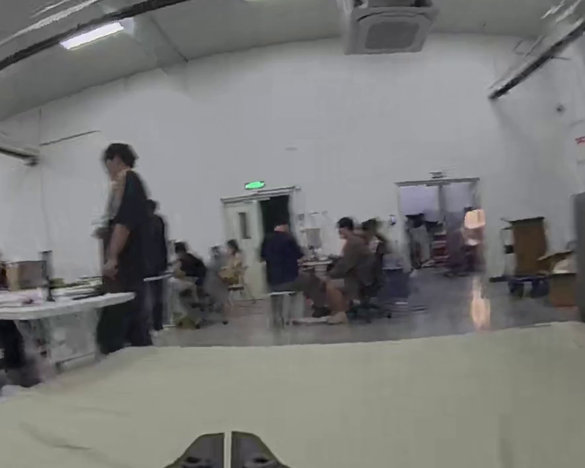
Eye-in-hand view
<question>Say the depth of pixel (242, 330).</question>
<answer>It's about 4.36 metres away.</answer>
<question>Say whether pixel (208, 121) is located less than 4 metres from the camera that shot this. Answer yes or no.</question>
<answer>no</answer>
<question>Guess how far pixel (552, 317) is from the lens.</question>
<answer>It's about 3.58 metres away.</answer>
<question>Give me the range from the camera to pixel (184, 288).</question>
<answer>The depth is 4.66 metres.</answer>
